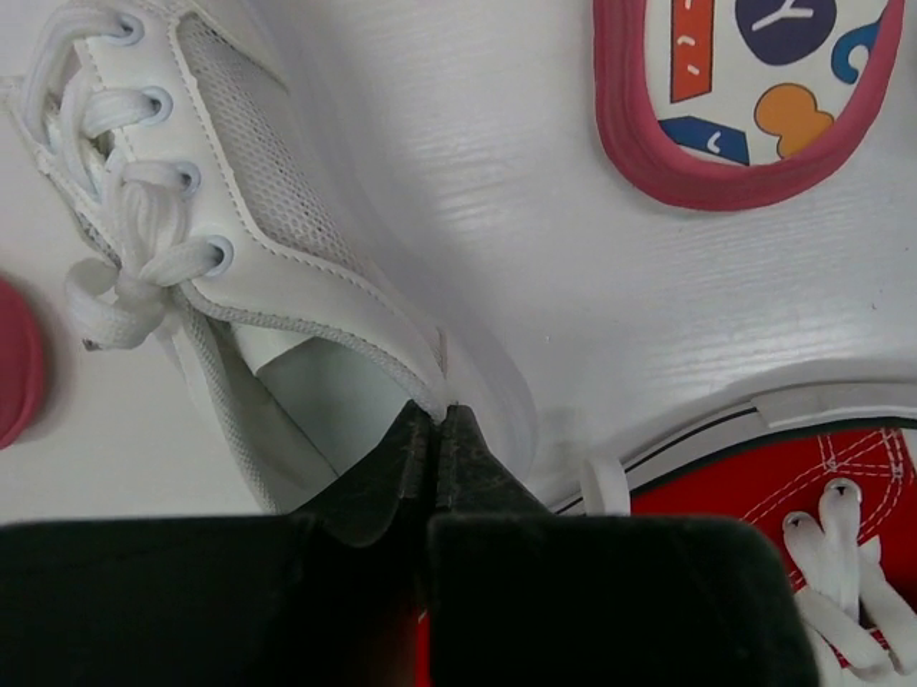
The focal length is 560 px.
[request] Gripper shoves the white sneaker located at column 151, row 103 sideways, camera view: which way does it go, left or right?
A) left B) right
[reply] A
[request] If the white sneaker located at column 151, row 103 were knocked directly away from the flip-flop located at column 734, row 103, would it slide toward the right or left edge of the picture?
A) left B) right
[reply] A
